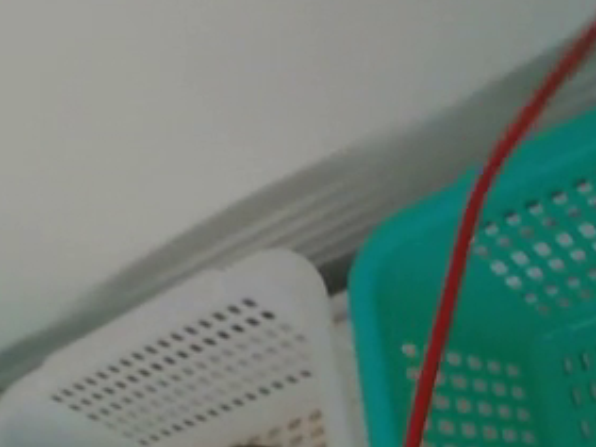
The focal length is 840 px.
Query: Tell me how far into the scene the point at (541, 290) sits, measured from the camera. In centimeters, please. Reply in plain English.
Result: 38.7 cm, roughly.
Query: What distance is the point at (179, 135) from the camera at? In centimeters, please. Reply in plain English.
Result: It's about 42.7 cm away.
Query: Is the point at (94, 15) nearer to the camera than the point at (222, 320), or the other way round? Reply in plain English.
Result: Going with the point at (94, 15).
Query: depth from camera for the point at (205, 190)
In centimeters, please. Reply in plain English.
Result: It's 47.7 cm away.
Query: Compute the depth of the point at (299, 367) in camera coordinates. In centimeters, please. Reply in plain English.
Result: 47.1 cm, roughly.
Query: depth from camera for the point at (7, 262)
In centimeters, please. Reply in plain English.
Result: The depth is 53.4 cm.
